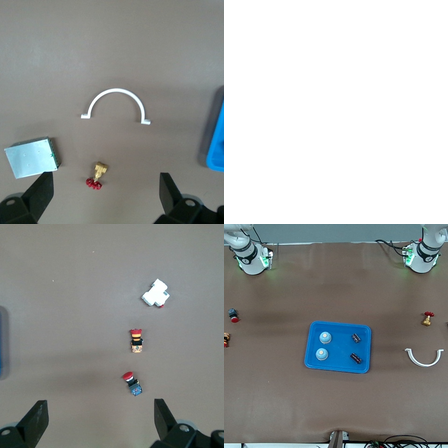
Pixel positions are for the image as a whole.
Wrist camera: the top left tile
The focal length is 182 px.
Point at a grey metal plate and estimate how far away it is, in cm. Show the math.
Pixel: (32, 156)
Endpoints: (8, 162), (54, 152)
Size in pixels = √((54 - 8)² + (162 - 152)²) = 47 px
Actual size ≈ 13.7 cm
Distance = focal length · actual size / size in pixels = 182 · 13.7 / 47 = 53.1 cm
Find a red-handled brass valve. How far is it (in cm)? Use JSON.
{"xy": [96, 174], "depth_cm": 54.9}
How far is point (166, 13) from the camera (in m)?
0.481
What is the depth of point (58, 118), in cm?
53.5
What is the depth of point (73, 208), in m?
0.602
